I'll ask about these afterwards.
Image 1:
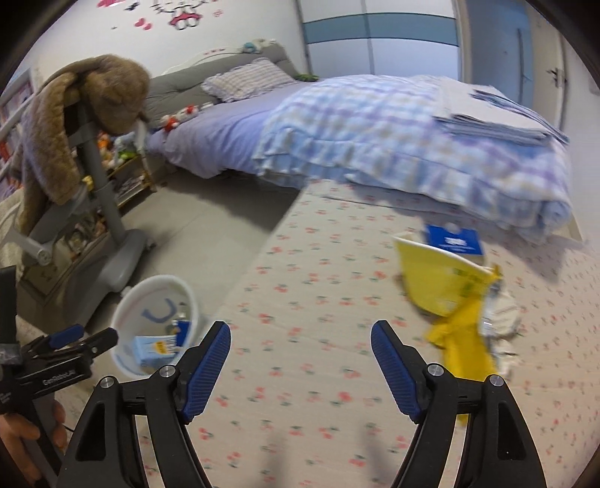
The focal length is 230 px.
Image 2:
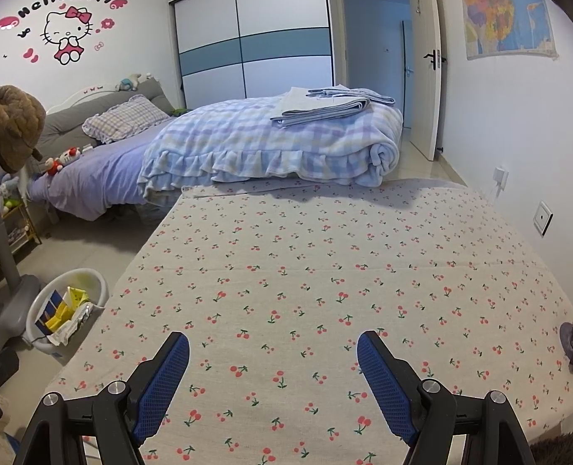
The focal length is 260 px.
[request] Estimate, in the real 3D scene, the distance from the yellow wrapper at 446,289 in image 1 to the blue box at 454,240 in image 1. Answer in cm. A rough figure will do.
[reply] 11 centimeters
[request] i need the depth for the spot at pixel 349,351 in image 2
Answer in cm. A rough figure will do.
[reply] 23 centimeters
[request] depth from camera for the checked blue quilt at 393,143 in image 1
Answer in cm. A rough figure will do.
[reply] 32 centimeters
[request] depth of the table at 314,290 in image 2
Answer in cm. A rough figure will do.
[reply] 31 centimeters
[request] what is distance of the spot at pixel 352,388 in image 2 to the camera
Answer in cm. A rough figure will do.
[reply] 20 centimeters
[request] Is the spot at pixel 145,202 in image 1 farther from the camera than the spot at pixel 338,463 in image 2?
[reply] yes
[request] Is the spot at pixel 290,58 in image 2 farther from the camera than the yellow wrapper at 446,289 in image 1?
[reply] yes
